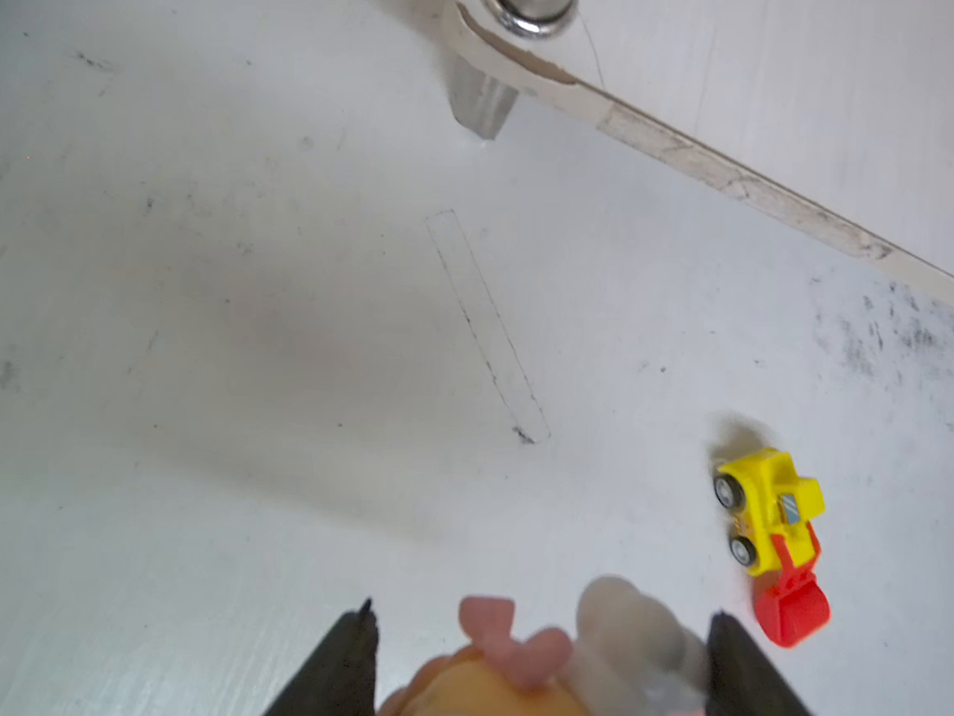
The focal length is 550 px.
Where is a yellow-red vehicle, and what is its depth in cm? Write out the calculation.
Position in the image: (773, 502)
Edge pixels: (732, 522), (822, 498)
Span in the image = sqrt((822 - 732)^2 + (522 - 498)^2) = 93 px
True span: about 3.5 cm
Depth = focal length * true span / span in the image = 550 * 3.5 / 93 = 20.7 cm
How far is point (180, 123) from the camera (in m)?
0.181
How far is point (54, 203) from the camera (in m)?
0.166
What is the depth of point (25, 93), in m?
0.168
